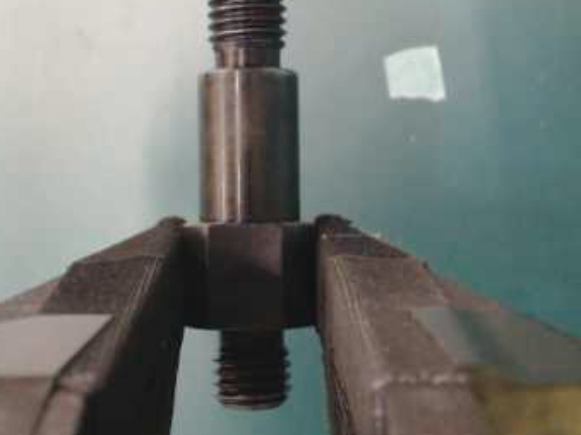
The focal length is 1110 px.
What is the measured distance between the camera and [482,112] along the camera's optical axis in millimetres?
248

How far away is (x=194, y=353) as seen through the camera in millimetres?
235

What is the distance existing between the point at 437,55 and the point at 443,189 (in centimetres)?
3.3

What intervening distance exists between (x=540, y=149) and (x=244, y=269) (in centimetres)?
11.3

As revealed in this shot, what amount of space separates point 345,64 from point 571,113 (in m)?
0.05

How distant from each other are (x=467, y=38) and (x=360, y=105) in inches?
1.14

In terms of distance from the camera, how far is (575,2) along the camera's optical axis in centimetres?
25.5

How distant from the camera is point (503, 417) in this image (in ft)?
0.24

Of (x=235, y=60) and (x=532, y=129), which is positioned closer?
(x=235, y=60)

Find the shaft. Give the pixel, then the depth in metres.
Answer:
(247, 149), 0.153 metres

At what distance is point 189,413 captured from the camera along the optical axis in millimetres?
230

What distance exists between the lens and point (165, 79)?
0.858 ft

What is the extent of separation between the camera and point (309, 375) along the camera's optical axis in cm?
23.0

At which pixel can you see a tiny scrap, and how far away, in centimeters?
[415,72], 25.4 centimeters

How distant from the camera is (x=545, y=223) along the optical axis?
0.776 feet

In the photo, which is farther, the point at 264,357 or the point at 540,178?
the point at 540,178

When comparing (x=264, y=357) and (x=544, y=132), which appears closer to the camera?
(x=264, y=357)

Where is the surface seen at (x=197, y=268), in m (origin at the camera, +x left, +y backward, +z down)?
(0.013, -0.151, 0.007)

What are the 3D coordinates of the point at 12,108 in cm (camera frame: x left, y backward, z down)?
(6.6, -26.4, -2.6)
